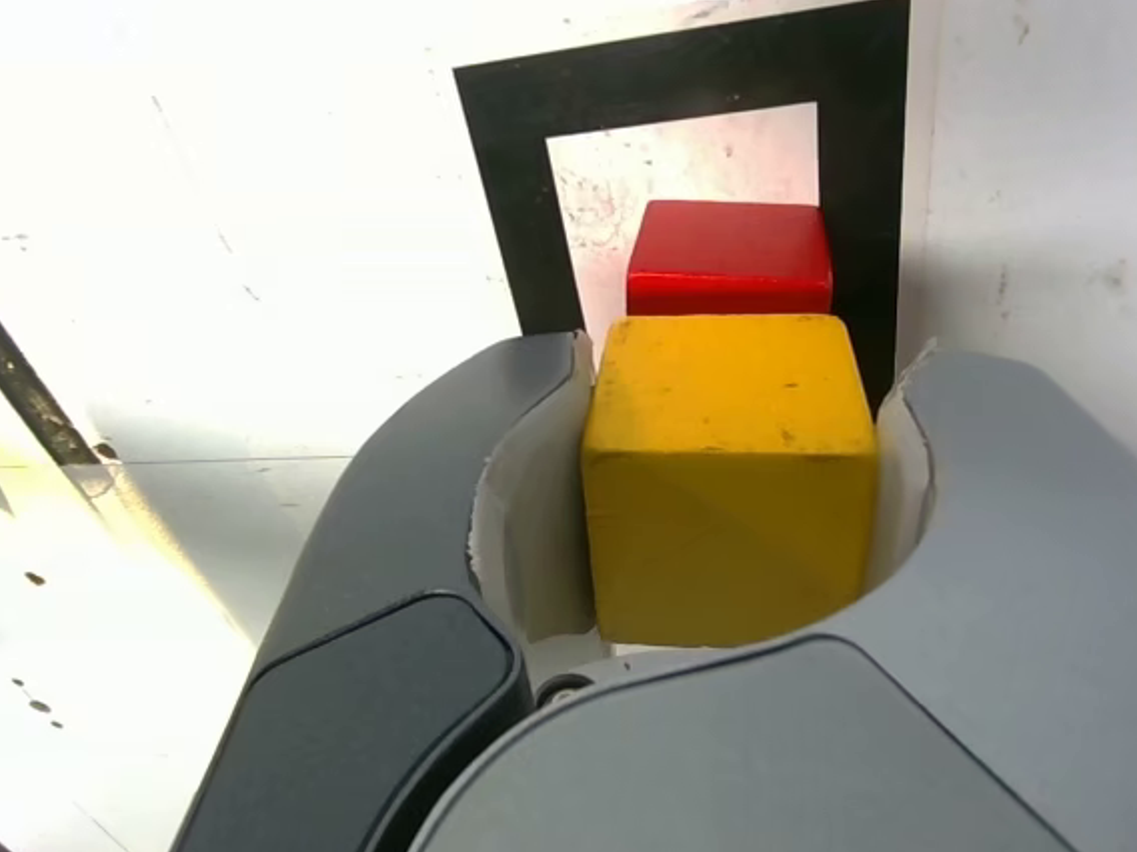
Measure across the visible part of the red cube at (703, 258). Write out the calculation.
True size ≈ 4.0 cm
Edges: (633, 258), (829, 258)
Apparent size = 829 − 633 = 196 px
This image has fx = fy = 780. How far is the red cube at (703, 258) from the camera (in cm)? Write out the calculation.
Depth = focal length × true size / apparent size = 780 × 4.0 / 196 = 15.9 cm
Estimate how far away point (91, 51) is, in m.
0.188
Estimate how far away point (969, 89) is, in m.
0.161
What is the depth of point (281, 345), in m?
0.232
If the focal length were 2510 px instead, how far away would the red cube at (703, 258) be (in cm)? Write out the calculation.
Depth = focal length × true size / apparent size = 2510 × 4.0 / 196 = 51.2 cm
